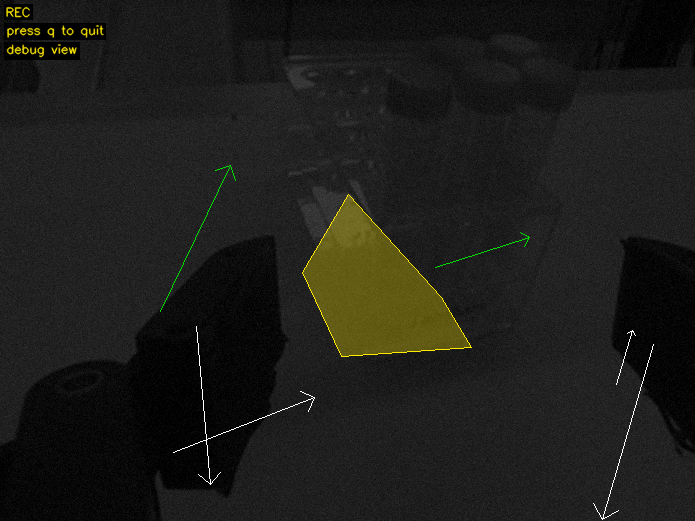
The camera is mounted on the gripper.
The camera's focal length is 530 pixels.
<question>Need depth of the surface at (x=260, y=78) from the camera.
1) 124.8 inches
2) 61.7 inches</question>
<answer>2) 61.7 inches</answer>
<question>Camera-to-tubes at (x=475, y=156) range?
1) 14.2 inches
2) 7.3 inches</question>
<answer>2) 7.3 inches</answer>
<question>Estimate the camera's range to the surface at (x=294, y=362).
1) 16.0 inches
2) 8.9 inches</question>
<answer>2) 8.9 inches</answer>
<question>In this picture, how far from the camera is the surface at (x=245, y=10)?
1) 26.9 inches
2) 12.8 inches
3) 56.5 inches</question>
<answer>3) 56.5 inches</answer>
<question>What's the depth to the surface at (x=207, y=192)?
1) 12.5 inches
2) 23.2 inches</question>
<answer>1) 12.5 inches</answer>
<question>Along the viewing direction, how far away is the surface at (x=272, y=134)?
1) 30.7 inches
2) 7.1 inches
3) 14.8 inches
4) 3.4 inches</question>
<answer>3) 14.8 inches</answer>
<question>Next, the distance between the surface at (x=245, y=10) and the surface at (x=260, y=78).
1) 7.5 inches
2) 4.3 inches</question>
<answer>1) 7.5 inches</answer>
